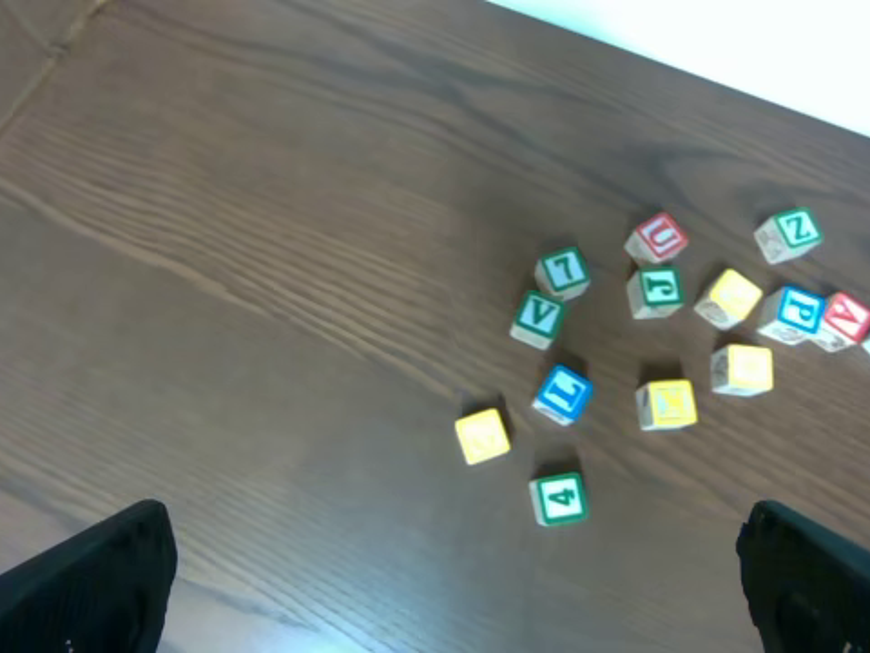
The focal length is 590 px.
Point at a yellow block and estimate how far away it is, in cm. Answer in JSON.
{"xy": [734, 292], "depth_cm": 43.2}
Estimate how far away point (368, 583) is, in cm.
40.4
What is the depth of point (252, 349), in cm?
45.0
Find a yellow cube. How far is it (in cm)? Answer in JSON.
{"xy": [481, 434], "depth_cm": 40.3}
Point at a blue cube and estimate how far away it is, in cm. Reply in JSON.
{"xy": [566, 390], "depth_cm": 41.1}
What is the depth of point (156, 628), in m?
0.093
